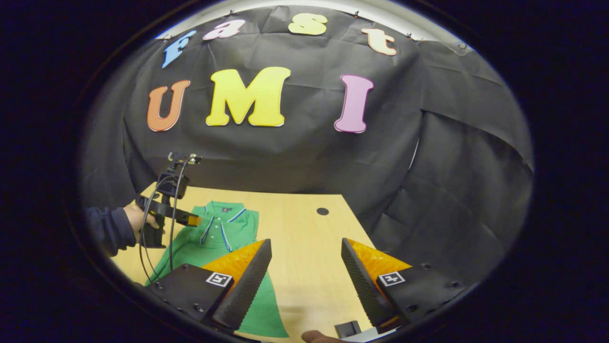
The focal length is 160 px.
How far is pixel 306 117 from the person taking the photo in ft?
1.96

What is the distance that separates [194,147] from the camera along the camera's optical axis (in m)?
0.57

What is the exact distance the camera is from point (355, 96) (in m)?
0.57

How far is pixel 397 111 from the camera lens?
61.7cm

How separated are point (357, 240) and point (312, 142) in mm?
485

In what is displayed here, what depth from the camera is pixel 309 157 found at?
0.68 meters

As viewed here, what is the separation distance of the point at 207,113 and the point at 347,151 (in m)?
0.68

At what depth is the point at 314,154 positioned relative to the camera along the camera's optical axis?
0.67 meters

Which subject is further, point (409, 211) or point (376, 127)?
point (409, 211)

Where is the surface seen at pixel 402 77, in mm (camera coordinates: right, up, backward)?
(527, 603, -531)

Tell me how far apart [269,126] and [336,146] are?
0.31 meters

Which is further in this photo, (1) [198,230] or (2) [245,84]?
(2) [245,84]

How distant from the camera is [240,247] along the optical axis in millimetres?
382

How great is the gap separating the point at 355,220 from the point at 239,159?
0.59 metres

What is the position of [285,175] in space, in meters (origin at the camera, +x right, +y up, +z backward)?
(-0.093, 0.001, -0.708)

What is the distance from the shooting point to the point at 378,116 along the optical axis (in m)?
0.62

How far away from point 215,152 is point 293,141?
36.1 cm

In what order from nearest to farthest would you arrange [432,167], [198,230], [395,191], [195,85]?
[198,230] < [195,85] < [432,167] < [395,191]

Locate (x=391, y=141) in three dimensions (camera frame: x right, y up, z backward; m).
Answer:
(0.450, 0.204, -0.687)

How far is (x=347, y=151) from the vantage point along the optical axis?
687mm

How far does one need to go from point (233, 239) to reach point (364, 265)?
44.5 cm

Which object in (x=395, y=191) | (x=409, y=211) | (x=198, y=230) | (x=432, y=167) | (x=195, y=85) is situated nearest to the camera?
(x=198, y=230)
